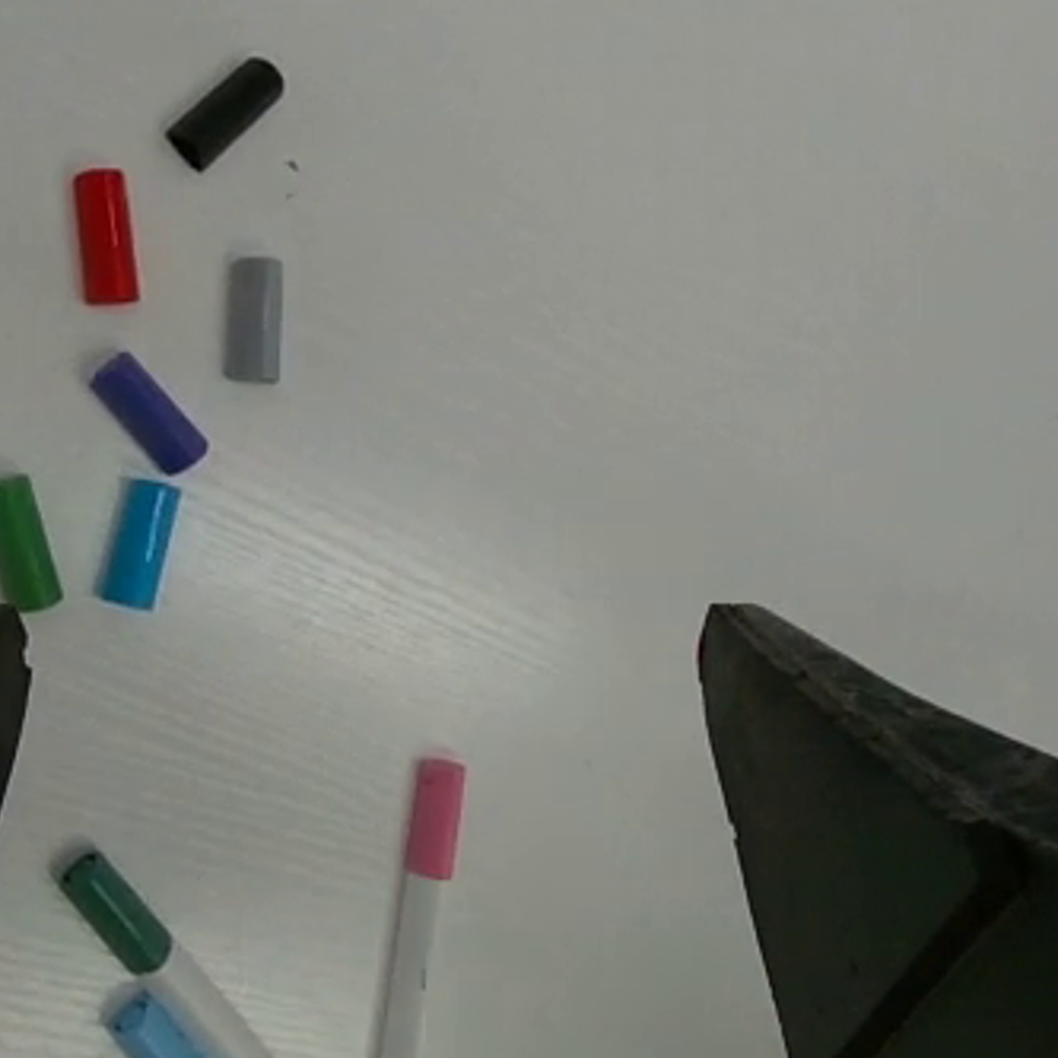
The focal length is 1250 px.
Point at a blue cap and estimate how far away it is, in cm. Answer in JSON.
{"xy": [150, 1037], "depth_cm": 29.4}
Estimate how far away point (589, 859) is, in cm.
36.5
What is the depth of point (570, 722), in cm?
36.0
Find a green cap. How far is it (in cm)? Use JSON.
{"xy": [93, 884], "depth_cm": 28.9}
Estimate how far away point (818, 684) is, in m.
0.113
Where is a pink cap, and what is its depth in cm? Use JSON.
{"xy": [440, 776], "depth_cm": 33.6}
